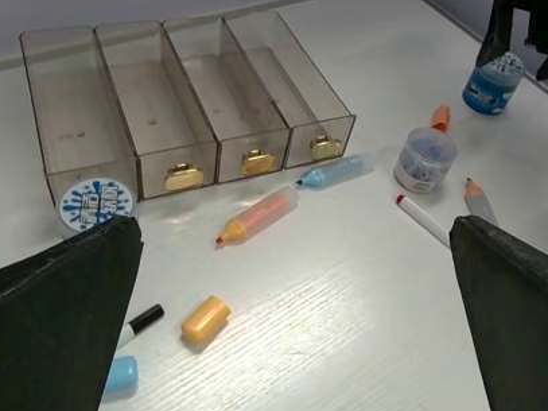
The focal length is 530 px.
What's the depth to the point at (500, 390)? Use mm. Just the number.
113
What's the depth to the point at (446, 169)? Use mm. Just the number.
574
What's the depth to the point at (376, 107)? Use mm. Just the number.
688
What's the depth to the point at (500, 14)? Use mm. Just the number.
561
